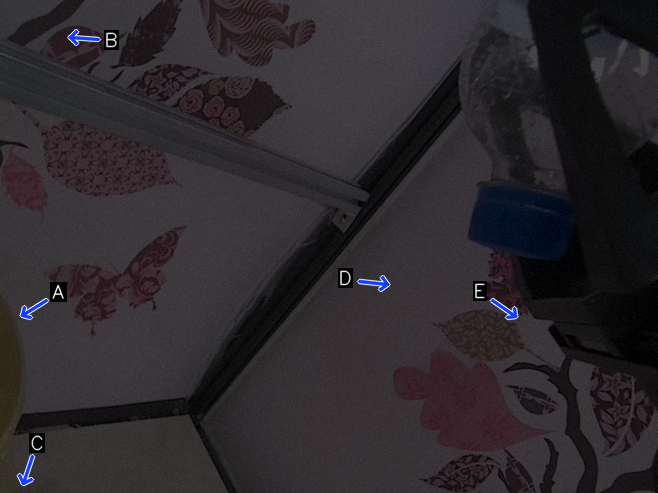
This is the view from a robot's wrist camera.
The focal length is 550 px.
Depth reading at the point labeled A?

approximately 0.577 m

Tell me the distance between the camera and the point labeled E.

approximately 0.683 m

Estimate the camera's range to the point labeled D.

approximately 0.773 m

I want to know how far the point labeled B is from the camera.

approximately 0.420 m

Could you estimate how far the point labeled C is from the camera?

approximately 0.562 m

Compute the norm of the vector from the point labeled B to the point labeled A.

approximately 0.314 m

